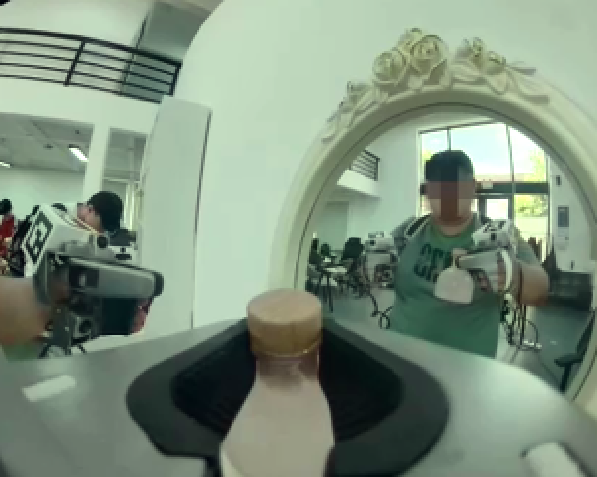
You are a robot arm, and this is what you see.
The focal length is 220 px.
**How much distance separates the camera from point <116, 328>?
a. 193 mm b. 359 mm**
a

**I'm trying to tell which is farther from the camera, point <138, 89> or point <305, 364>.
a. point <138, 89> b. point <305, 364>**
a

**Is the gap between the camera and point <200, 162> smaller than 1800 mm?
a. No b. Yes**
b

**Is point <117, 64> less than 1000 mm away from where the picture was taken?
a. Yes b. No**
b

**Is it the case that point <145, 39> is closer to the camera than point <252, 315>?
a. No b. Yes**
a

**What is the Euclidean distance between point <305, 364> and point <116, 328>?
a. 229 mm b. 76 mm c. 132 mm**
a

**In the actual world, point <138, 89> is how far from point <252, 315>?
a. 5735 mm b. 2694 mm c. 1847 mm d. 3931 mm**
d

